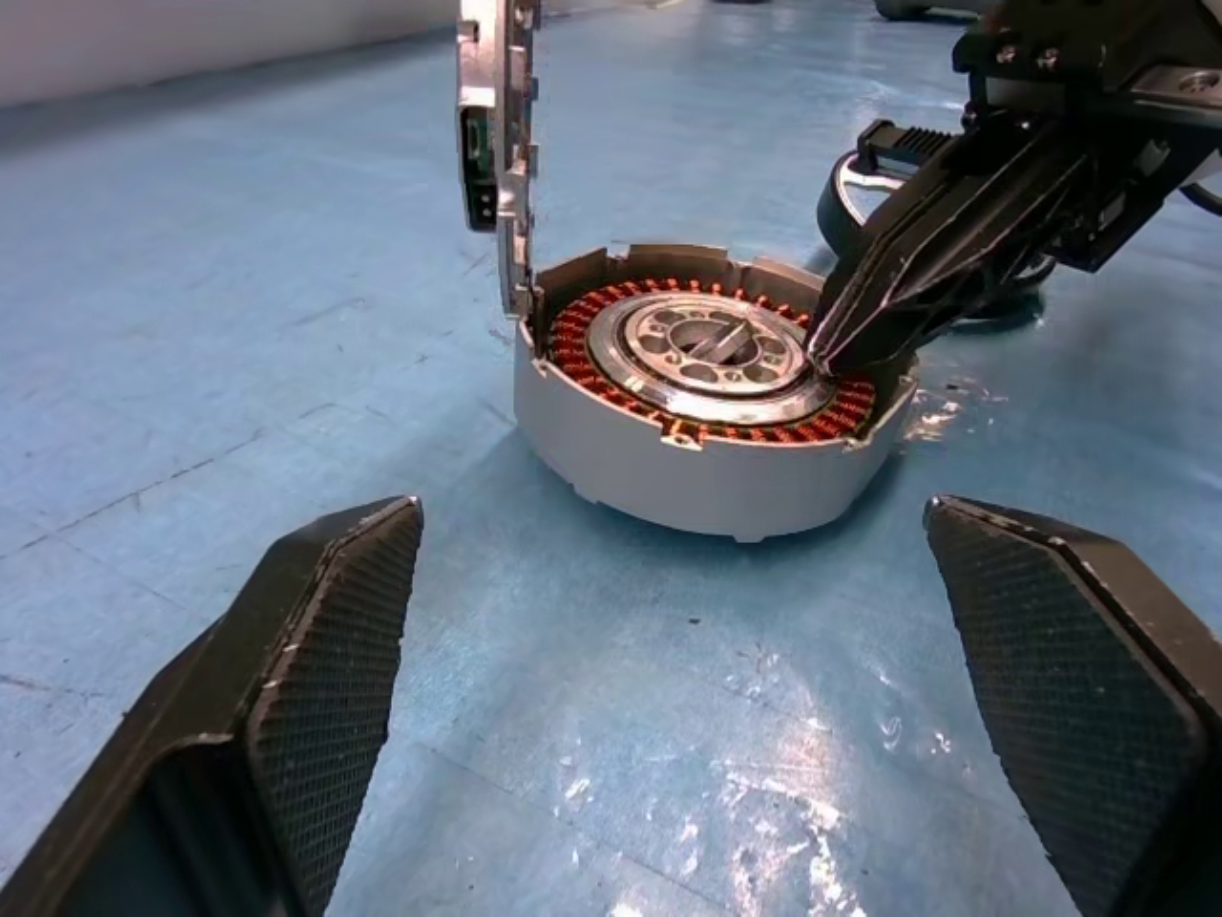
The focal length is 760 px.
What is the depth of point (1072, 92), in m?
0.159
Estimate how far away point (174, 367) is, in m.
0.222
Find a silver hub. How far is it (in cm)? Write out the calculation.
Position in the image: (711, 358)
Endpoints: (588, 343), (810, 370)
Apparent size = sqrt((810 - 588)^2 + (370 - 343)^2) = 224 px
True size ≈ 5.1 cm
Depth = focal length * true size / apparent size = 760 * 5.1 / 224 = 17.3 cm
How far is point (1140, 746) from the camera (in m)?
0.065
